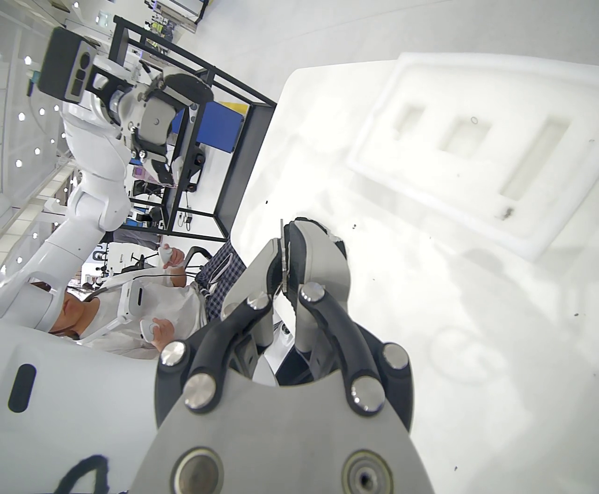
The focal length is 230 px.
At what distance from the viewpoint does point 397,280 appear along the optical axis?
357 mm

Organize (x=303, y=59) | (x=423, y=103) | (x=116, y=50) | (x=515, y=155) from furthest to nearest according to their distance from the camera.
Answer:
(x=303, y=59)
(x=116, y=50)
(x=423, y=103)
(x=515, y=155)

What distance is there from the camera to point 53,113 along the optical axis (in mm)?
4109

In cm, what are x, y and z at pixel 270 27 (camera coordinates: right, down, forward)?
(-20.9, -219.9, 219.0)

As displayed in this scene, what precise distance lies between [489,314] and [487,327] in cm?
1.6

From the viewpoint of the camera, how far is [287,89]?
2.181ft

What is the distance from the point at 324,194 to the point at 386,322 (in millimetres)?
285

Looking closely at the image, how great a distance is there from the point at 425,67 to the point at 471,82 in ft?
0.26

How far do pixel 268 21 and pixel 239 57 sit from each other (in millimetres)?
594

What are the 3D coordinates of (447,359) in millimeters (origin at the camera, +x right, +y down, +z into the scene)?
(213, 163, 290)

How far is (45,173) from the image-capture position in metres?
4.40

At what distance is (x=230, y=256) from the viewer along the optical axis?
895mm

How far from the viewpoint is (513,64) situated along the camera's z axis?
231 millimetres

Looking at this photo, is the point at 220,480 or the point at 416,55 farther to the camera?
the point at 416,55

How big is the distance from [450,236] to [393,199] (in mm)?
109

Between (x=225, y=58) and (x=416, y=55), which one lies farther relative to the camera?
(x=225, y=58)

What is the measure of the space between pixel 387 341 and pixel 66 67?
0.53m

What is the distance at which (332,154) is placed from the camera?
0.49 meters

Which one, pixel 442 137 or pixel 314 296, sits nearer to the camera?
pixel 314 296

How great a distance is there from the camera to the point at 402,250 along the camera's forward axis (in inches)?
14.04

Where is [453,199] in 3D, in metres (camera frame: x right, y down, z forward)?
(0.208, -0.052, 0.277)

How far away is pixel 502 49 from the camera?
0.71m

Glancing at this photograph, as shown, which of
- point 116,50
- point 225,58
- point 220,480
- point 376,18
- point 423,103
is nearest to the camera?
point 220,480
